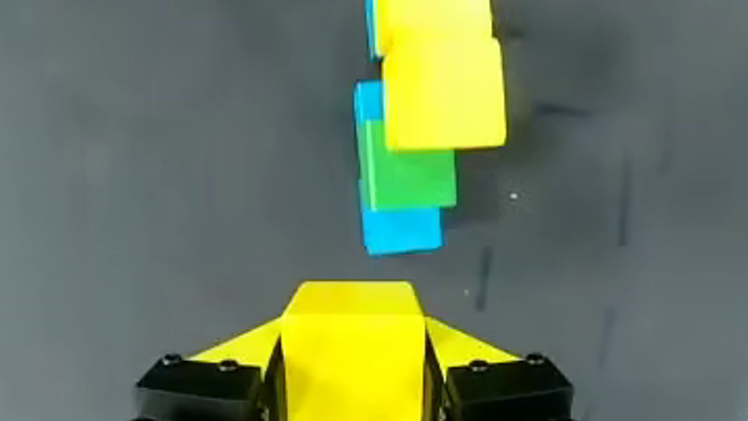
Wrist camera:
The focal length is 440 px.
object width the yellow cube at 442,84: 1.3 inches
